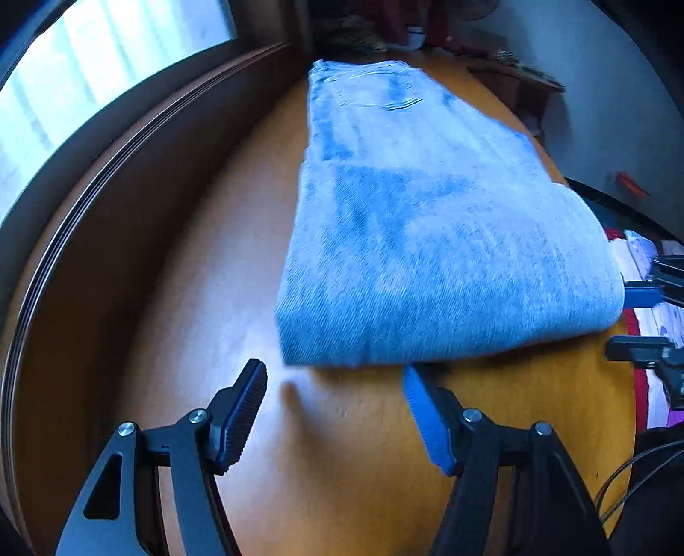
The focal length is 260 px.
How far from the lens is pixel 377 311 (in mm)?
112

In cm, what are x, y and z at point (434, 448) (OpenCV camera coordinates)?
(3.3, 5.5, 7.5)

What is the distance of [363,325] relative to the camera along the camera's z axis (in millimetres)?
112

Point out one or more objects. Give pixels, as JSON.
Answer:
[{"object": "dark wooden sill", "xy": [107, 171]}, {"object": "back pocket", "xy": [377, 93]}, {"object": "round wooden table", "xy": [193, 298]}]

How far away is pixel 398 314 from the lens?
0.11 metres

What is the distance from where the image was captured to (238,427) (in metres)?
0.08

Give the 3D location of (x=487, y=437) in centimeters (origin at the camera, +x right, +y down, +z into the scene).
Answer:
(4.6, 4.6, 6.2)

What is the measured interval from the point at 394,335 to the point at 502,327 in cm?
5.4

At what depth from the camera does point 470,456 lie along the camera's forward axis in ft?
0.18

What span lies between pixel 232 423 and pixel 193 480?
2.9 cm

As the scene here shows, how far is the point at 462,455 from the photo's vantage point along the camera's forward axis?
6.0 cm

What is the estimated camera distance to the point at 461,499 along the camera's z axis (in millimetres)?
42

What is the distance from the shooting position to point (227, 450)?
0.06m

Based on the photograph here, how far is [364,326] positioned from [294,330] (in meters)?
0.03

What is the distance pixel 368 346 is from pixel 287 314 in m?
0.04
